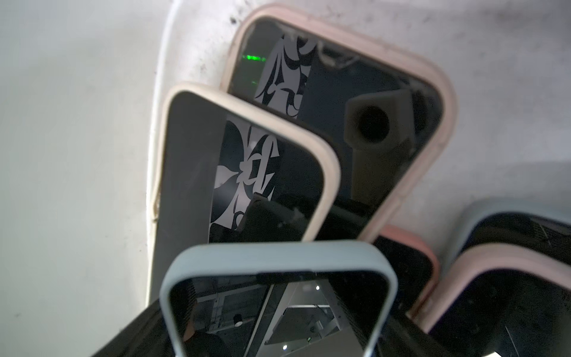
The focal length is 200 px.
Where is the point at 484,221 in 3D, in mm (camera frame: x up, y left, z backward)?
(-16, -82, -80)

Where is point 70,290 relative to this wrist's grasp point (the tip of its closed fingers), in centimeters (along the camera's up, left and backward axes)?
(-6.2, 22.9, -12.2)

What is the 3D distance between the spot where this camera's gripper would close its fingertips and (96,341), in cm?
29.0

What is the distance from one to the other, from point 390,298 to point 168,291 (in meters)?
0.07

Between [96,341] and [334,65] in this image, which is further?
[96,341]

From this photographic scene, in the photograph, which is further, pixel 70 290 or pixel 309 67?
pixel 70 290

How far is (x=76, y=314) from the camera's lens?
0.23m

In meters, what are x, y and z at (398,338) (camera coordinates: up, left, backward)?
(-0.050, -0.040, -0.067)

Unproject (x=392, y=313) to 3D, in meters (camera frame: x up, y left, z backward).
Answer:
(-0.046, -0.041, -0.073)

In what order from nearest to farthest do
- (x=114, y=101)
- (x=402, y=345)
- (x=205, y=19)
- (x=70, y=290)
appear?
(x=402, y=345)
(x=205, y=19)
(x=114, y=101)
(x=70, y=290)

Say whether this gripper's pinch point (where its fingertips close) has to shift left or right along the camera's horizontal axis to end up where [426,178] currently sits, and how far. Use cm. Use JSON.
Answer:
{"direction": "right", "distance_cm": 6.0}

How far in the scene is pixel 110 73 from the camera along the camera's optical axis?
0.365ft

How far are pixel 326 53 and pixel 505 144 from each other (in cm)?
7.2

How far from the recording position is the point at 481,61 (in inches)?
2.61

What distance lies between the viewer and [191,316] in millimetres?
79

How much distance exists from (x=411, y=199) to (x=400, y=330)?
0.05 meters

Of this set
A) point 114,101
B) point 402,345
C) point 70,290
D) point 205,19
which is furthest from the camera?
point 70,290

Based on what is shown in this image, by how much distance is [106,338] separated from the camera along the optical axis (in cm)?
22.6

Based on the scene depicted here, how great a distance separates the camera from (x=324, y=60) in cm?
7.7

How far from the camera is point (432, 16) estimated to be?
6.6 cm

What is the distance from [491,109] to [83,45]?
193 millimetres

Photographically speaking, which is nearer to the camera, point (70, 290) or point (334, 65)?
point (334, 65)

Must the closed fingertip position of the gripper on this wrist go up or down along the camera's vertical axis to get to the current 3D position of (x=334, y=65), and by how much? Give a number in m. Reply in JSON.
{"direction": "up", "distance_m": 0.091}

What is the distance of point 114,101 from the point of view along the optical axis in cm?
11.7

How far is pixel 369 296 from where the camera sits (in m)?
0.07

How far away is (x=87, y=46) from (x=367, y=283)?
175 mm

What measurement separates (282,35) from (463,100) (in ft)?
0.23
